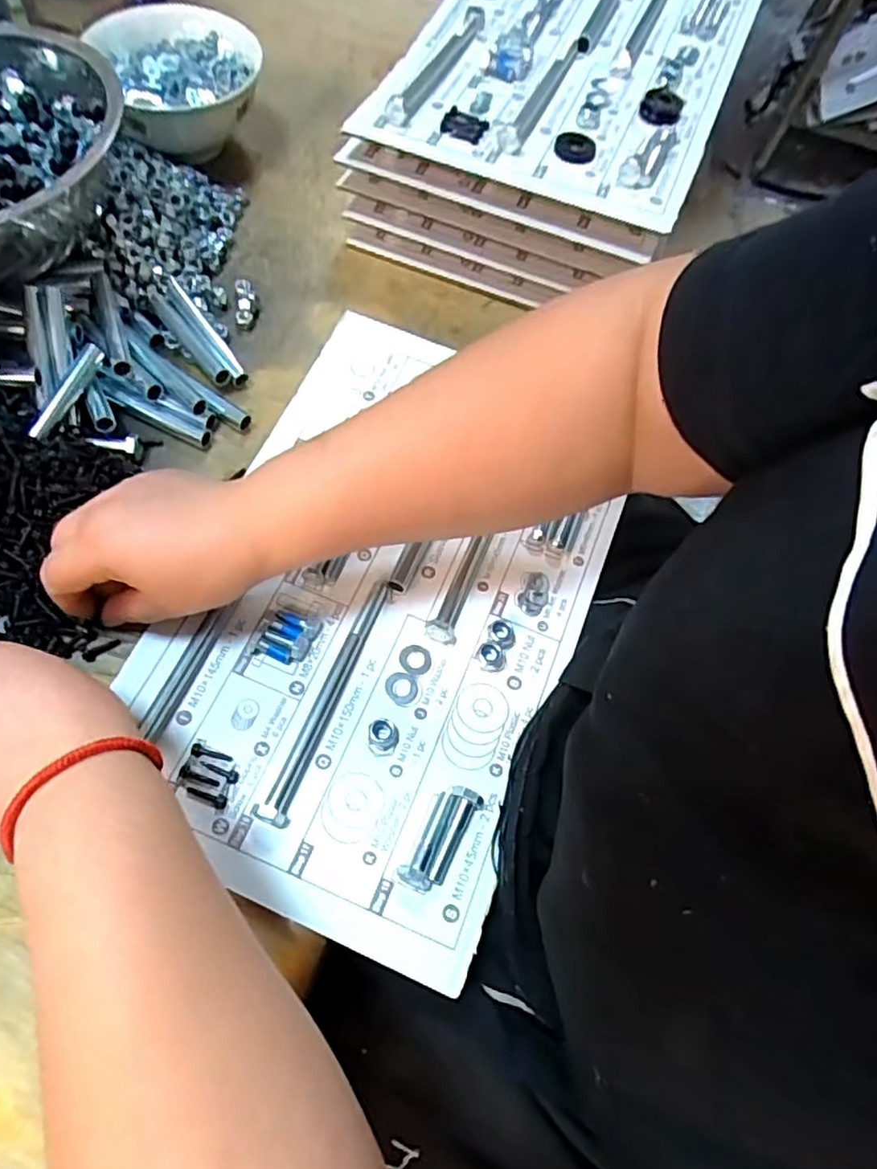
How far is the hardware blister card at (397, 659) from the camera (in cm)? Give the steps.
Edges: (450, 353), (203, 849)
Actual span ≈ 34.4 cm
Apparent span = √((450 − 203)² + (849 − 353)²) = 554 px
Focal length ≈ 640 px
Distance = focal length × actual span ÷ apparent span = 640 × 34.4 ÷ 554 = 39.7 cm
